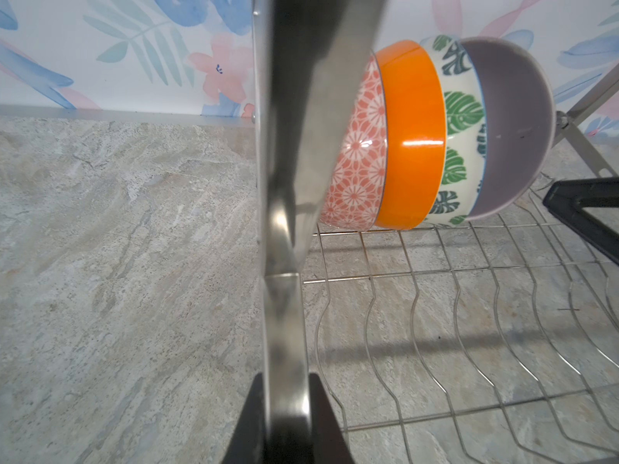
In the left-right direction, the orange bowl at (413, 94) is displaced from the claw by 6cm to the right.
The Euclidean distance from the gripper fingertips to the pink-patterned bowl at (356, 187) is 10cm.
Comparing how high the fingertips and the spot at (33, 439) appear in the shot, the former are higher.
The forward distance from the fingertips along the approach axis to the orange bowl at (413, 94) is 9cm.
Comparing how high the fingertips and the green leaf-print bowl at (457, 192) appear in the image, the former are lower.
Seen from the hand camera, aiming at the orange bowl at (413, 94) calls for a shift up.
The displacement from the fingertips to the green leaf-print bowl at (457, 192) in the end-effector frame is 9cm to the right, 4cm up and 8cm forward.
